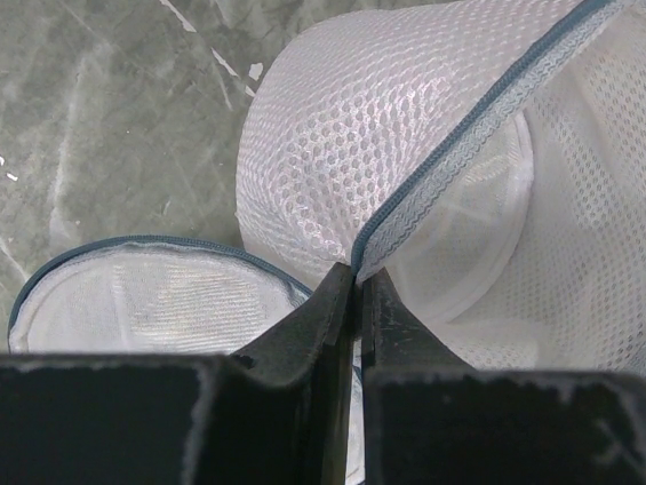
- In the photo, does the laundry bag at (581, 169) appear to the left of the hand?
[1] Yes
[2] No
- 2
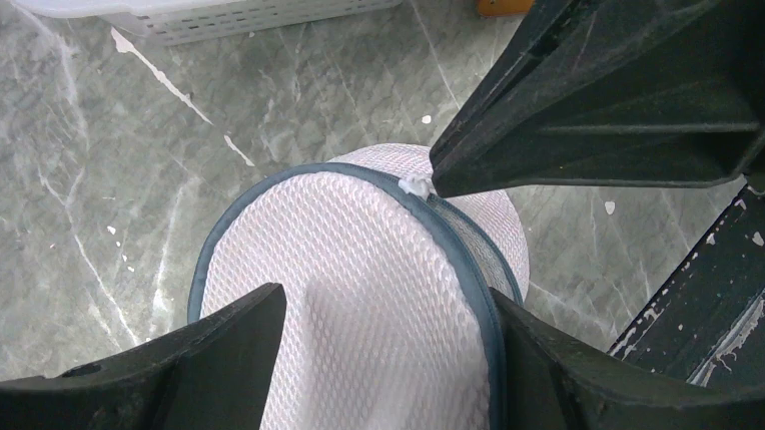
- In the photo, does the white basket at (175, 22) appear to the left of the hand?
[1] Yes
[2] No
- 1
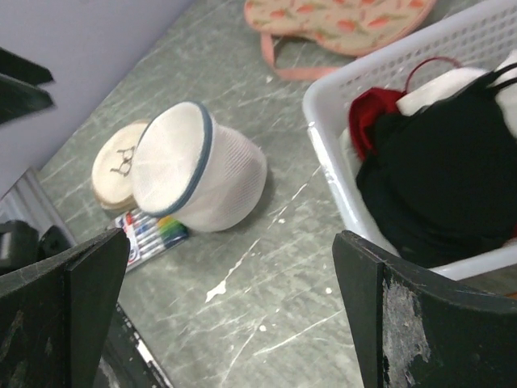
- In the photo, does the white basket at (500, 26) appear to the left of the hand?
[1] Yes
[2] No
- 2
